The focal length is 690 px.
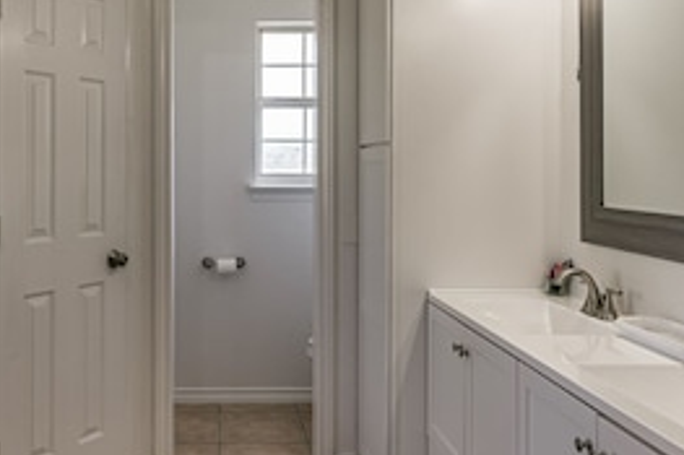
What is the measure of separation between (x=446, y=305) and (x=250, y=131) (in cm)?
179

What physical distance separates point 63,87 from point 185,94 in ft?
4.44

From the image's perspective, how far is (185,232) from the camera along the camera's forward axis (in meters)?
3.68

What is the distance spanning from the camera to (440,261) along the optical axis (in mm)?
2470

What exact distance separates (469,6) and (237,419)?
228 centimetres

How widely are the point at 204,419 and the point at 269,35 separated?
2.07 meters

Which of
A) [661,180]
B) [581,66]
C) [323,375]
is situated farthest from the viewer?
[323,375]

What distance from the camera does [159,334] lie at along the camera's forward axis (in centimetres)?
278

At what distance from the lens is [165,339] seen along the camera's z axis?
278 cm

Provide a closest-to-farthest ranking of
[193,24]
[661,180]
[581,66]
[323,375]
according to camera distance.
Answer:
[661,180] → [581,66] → [323,375] → [193,24]

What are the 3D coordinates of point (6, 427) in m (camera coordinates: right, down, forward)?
(-1.09, 0.65, 2.14)

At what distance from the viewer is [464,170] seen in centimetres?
246

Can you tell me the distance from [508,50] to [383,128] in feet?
1.61

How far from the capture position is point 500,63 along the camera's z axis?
2436mm

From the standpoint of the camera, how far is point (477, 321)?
2.06 m

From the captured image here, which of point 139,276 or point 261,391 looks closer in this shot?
point 139,276

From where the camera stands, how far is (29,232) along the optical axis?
86.2 inches

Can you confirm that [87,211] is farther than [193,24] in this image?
No

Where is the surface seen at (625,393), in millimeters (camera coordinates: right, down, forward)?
(542, 320, 1512)

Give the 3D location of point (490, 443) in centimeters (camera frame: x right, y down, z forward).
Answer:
(37, 57, 200)

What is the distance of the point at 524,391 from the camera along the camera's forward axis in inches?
70.4

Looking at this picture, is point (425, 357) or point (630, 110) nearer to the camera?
point (630, 110)

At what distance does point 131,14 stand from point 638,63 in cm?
177
